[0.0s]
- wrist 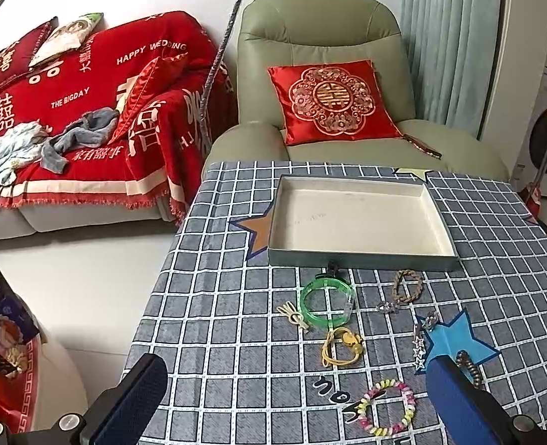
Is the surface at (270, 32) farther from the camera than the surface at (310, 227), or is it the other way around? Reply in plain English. the surface at (270, 32)
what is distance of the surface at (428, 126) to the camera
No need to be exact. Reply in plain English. Somewhere near 109 centimetres.
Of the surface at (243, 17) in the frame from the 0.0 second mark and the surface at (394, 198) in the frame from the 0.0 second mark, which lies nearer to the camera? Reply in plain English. It's the surface at (394, 198) in the frame from the 0.0 second mark.
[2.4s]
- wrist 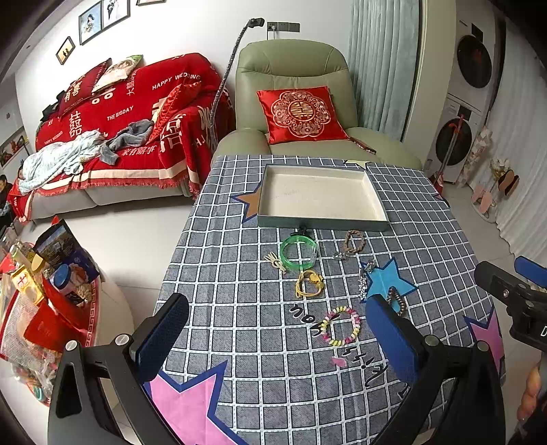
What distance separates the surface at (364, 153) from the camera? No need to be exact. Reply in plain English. I'd estimate 87 centimetres.
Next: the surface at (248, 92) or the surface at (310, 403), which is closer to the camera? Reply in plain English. The surface at (310, 403).
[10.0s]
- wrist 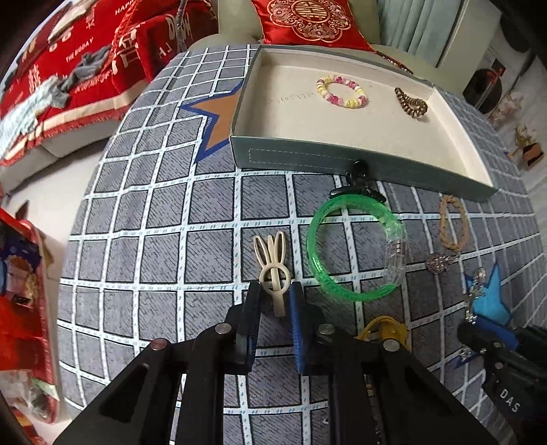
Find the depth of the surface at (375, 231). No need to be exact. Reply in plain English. It's about 15 centimetres away.
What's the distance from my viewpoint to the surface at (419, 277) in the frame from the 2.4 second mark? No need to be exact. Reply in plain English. 36 centimetres or so.
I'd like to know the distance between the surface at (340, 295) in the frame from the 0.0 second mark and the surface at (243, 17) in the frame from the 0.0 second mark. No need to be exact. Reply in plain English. Just about 130 centimetres.
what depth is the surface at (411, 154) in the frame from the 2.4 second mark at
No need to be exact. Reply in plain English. Approximately 83 centimetres.
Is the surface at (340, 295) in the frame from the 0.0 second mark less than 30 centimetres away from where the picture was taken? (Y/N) N
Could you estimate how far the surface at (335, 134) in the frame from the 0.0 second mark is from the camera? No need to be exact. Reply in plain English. About 103 centimetres.
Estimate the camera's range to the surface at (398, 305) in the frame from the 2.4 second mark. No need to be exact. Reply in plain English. Estimated at 33 centimetres.
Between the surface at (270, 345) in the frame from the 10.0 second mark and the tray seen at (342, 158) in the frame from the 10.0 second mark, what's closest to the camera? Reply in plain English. That would be the surface at (270, 345) in the frame from the 10.0 second mark.
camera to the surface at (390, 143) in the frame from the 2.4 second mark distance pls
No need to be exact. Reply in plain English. 91 centimetres.
